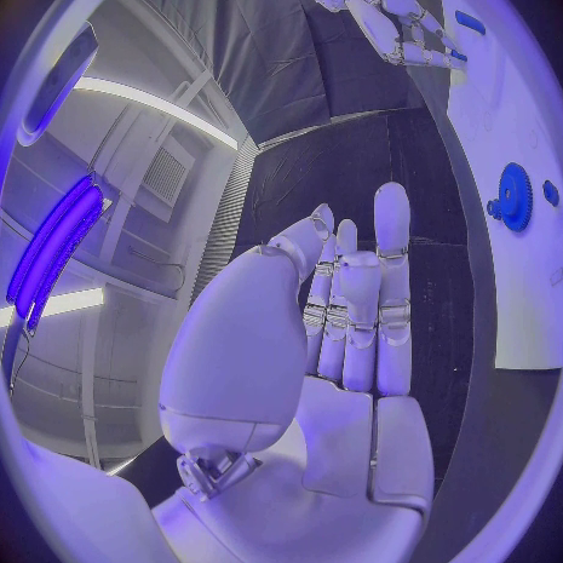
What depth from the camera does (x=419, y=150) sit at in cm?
59.7

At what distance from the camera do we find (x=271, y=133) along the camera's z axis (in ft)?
3.708

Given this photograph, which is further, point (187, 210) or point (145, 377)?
point (187, 210)

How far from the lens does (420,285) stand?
52.4cm

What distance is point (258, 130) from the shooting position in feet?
3.652

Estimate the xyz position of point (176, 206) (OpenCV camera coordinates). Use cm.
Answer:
(-111.1, -62.8, 145.9)

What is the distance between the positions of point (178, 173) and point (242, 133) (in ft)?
2.627

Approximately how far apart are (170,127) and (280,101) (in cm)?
98.3

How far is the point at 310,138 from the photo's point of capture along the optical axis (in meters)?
0.988

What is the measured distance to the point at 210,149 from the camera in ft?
5.801

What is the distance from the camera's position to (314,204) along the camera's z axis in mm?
830

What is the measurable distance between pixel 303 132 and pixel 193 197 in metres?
1.230

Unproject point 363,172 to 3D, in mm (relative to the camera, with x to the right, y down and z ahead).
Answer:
(435, -465, 734)

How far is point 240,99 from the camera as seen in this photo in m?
0.897

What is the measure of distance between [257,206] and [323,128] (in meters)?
0.664

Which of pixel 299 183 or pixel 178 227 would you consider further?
pixel 178 227

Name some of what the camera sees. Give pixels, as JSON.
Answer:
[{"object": "blue gear", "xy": [515, 197]}]

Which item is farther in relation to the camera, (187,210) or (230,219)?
(187,210)
